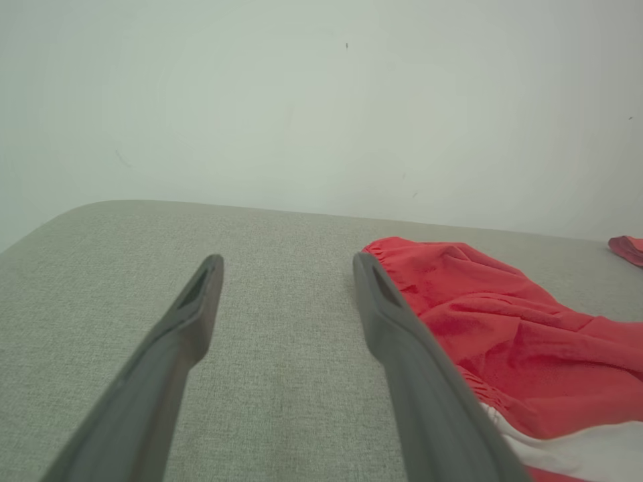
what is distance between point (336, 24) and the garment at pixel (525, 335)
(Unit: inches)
I get 21.3 inches.
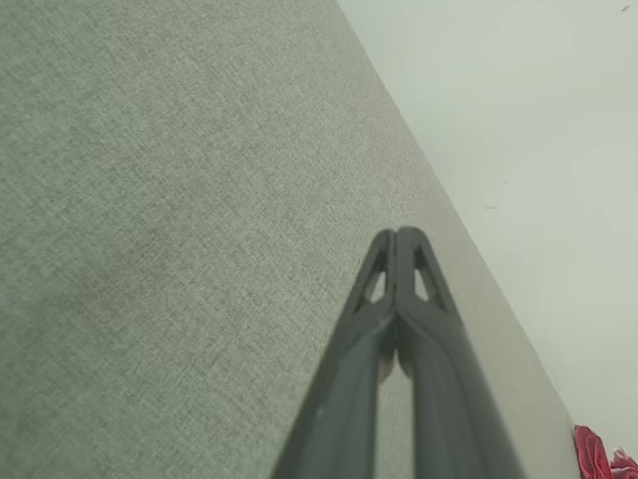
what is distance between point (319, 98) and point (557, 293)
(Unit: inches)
I get 23.1 inches.
